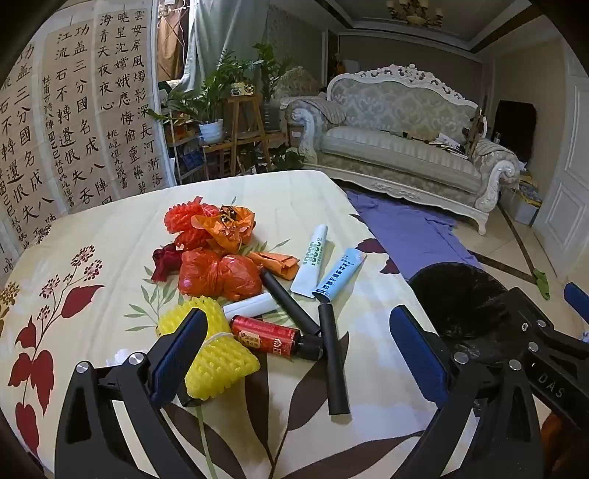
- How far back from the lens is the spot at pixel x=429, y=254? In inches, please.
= 45.7
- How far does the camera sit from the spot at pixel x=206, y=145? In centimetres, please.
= 117.3
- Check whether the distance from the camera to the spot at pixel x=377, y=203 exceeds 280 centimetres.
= No.
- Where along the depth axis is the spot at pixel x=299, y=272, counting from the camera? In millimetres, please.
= 222
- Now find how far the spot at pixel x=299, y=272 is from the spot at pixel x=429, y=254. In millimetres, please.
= 1213
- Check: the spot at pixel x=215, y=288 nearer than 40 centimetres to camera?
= Yes.
